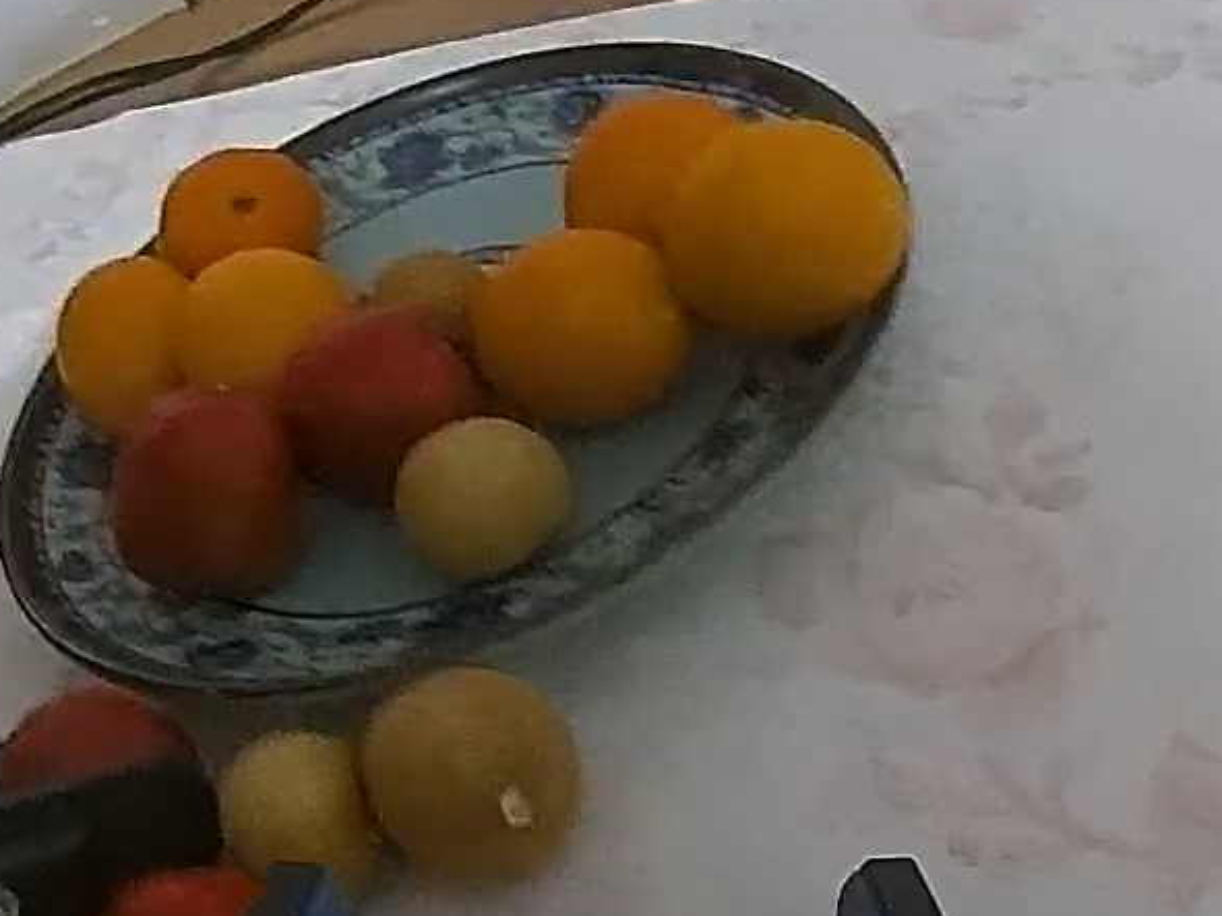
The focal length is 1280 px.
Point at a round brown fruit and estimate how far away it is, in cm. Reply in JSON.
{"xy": [476, 776], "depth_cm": 15.4}
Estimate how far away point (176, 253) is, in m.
0.25
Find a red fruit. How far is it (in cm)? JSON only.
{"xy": [201, 468], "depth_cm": 19.0}
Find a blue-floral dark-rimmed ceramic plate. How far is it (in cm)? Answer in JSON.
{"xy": [453, 160], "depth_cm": 28.1}
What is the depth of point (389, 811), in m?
0.15
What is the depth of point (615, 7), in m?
0.34
